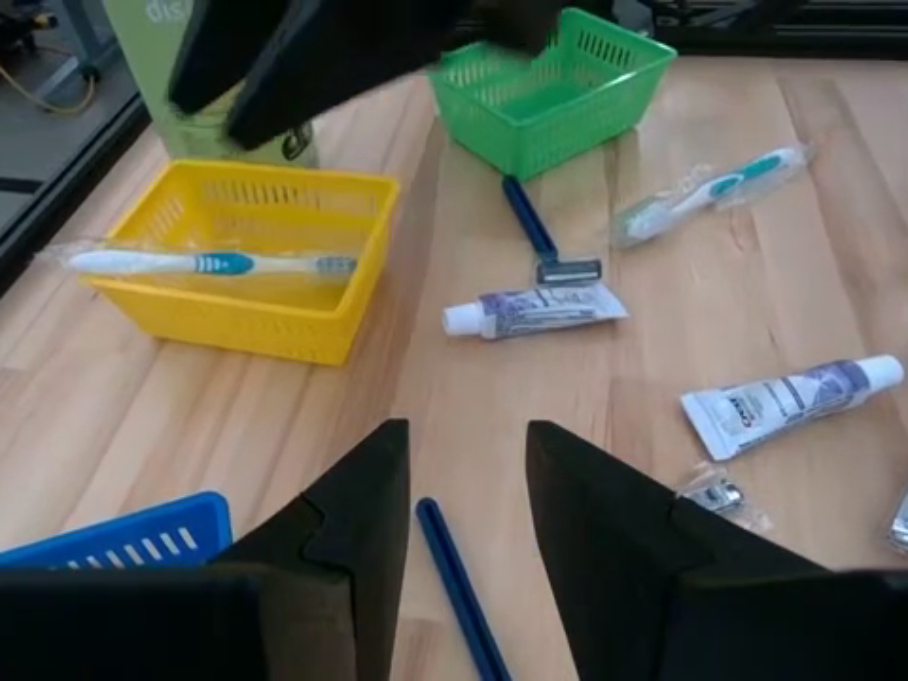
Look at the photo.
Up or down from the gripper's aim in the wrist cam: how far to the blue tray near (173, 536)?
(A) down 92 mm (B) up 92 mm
A
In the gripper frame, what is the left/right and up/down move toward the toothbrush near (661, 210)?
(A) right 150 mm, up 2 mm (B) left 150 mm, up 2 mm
A
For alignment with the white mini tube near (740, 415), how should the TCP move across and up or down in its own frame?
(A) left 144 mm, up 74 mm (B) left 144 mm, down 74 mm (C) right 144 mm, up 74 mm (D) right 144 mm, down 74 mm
D
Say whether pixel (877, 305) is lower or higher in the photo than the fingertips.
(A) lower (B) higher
B
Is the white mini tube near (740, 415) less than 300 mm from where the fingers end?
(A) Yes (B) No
A
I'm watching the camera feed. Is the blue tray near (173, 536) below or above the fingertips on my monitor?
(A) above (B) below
B
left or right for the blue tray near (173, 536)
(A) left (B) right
A
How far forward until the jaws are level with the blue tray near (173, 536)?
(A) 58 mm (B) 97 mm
B
